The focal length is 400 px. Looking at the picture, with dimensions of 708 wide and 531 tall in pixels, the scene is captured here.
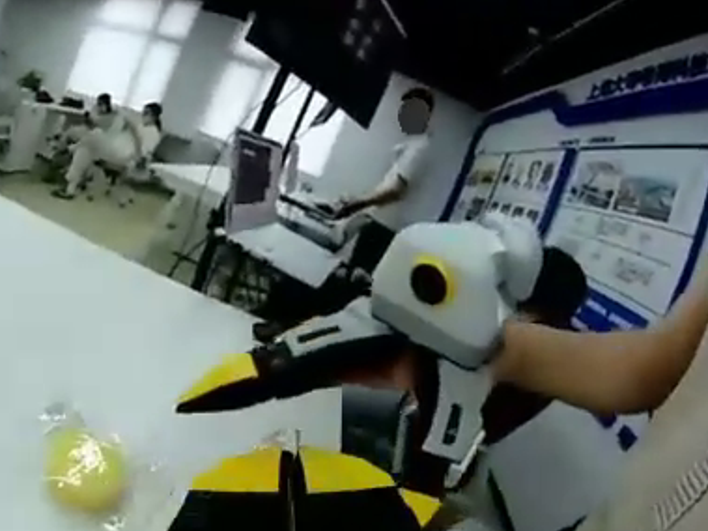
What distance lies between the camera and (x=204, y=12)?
4.105 metres

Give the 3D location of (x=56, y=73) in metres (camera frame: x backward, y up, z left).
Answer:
(-3.850, 2.716, 3.985)

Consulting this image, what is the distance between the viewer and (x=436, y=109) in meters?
4.445

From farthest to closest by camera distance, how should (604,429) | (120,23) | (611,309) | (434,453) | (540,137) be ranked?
(120,23), (540,137), (611,309), (604,429), (434,453)

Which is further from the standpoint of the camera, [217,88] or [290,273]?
[217,88]

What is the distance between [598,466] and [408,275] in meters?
1.633

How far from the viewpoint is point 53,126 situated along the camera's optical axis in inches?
128.33

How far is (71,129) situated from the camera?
10.365 feet

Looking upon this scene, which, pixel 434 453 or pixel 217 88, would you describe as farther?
pixel 217 88

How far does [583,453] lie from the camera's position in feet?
4.429

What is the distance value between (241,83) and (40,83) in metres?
2.508

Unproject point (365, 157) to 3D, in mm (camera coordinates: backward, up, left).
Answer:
(-4617, 1275, -154)

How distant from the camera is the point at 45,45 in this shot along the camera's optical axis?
3709 millimetres

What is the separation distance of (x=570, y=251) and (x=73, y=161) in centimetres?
405.5

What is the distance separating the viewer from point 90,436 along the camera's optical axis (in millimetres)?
284

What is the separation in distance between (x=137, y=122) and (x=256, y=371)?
4.090 metres

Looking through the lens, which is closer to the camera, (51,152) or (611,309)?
(611,309)

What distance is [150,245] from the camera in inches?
114.32

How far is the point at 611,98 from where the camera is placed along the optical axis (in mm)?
1859

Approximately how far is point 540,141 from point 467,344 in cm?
305.8

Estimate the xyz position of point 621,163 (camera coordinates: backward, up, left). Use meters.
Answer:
(-1.690, 0.516, -1.433)

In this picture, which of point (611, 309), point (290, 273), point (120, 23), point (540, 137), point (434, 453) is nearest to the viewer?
point (434, 453)

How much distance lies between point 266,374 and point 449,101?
485.4 cm
